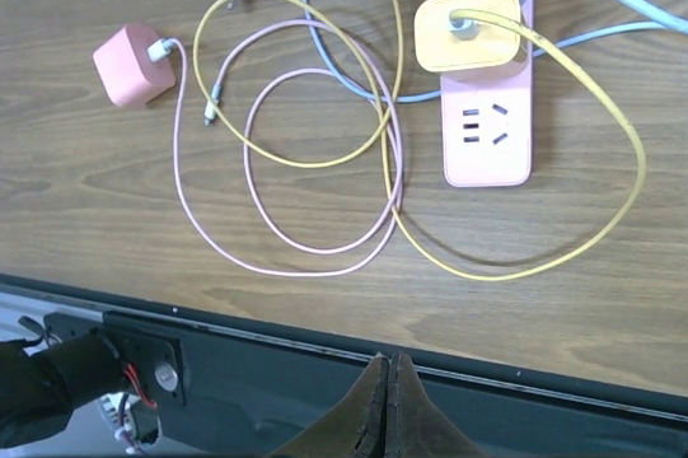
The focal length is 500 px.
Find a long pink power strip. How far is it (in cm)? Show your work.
Location: (487, 125)
Edges: (441, 116), (530, 116)
Size in the image = 530 - 441 = 89 px
Physical size ≈ 4.4 cm
Distance from the camera = focal length · physical size / size in the image = 500 · 4.4 / 89 = 24.7 cm
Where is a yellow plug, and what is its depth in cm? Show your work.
Location: (478, 46)
Edges: (415, 35), (512, 32)
Size in the image = √((512 - 415)² + (35 - 32)²) = 97 px
Physical size ≈ 3.9 cm
Distance from the camera = focal length · physical size / size in the image = 500 · 3.9 / 97 = 20.1 cm
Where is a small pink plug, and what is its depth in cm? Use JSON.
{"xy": [134, 78], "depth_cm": 34.1}
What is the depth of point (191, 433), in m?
0.48
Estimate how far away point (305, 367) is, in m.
0.39
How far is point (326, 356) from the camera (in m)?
0.38
